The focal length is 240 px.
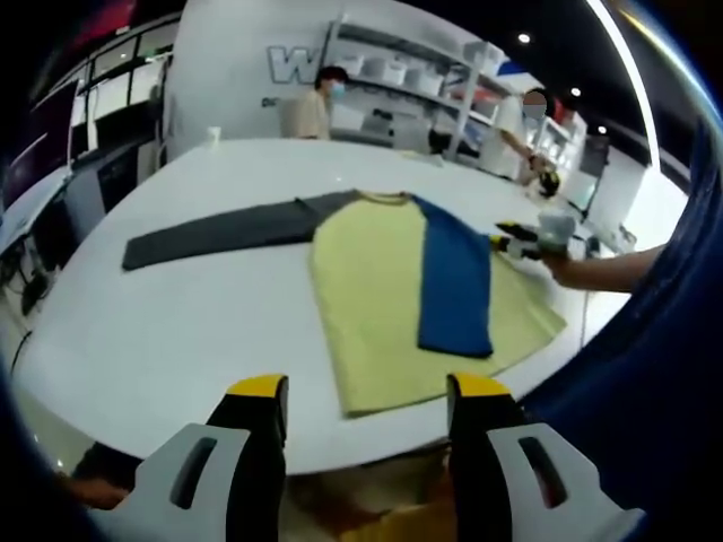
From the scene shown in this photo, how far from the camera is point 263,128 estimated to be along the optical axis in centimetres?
214.5

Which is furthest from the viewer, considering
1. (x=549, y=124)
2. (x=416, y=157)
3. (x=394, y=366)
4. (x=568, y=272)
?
(x=549, y=124)

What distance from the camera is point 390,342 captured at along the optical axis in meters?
0.229

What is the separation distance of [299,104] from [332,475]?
1.637 m

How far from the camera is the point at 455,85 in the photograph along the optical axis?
2308 millimetres

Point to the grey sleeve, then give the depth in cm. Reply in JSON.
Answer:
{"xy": [232, 227], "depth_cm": 32.9}

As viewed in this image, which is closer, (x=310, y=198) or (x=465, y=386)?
(x=465, y=386)

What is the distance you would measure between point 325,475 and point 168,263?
12.11 inches

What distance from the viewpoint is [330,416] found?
0.162 meters

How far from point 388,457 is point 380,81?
7.931ft

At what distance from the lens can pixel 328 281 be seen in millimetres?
277

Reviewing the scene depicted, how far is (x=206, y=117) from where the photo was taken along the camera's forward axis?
1.703 metres

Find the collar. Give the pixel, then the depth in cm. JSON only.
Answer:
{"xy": [382, 199], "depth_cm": 50.9}

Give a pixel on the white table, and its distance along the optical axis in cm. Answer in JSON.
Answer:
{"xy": [192, 328], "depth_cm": 18.8}

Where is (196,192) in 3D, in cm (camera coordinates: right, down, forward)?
(-37.5, -17.2, 41.0)

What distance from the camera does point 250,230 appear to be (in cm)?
32.8

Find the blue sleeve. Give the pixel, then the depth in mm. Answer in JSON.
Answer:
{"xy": [455, 281], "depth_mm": 326}

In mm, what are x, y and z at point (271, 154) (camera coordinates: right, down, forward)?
(-329, -403, 714)

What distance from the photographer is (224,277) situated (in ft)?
0.821

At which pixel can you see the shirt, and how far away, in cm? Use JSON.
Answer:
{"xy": [385, 294], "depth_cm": 28.3}

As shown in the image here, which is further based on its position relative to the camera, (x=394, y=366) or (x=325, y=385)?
(x=394, y=366)

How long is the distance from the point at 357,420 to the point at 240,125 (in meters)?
2.840
